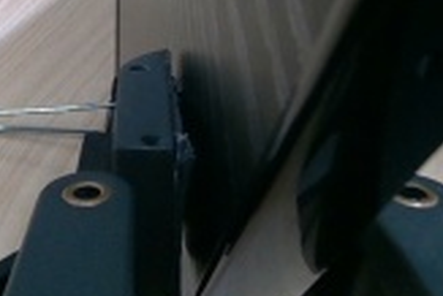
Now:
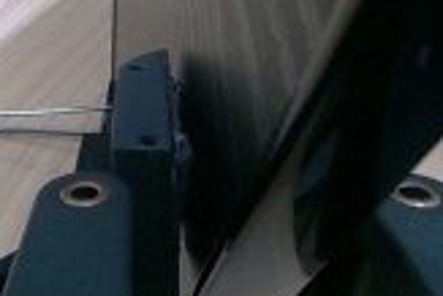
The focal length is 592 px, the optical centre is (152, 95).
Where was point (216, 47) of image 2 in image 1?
[213, 52]
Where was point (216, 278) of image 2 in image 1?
[218, 278]
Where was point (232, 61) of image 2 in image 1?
[228, 66]
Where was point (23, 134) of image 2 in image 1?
[27, 132]
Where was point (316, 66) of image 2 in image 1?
[308, 76]
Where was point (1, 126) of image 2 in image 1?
[6, 124]
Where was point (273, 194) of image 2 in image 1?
on the gripper
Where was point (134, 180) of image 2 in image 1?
on the gripper
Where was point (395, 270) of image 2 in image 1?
on the gripper
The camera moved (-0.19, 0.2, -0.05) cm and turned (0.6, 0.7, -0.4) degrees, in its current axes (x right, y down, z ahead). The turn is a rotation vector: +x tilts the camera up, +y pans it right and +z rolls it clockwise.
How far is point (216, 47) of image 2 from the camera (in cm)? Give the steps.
Same point in image 1: (213, 52)
Lens distortion: small
Without the rotation = (213, 52) rotated by (-0.6, -0.7, 0.4) degrees = (206, 59)
Parallax in y = 59 - 47 = 12 px
Pixels from centre = 59 - 95 = -36 px
Depth = (focal length * move down - pixels from centre * move ahead) / parallax = (592 * 0.2 - (-36) * (-0.05)) / 12 = (118.4 - 1.8) / 12 = 116.6 / 12 = 9.7 cm
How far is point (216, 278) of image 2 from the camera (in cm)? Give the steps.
Same point in image 1: (218, 278)
Lens distortion: small
Without the rotation = (218, 278) rotated by (-0.6, -0.7, 0.4) degrees = (210, 285)
Parallax in y = 285 - 278 = 7 px, too small to triangulate
Depth ~ 8.2 cm
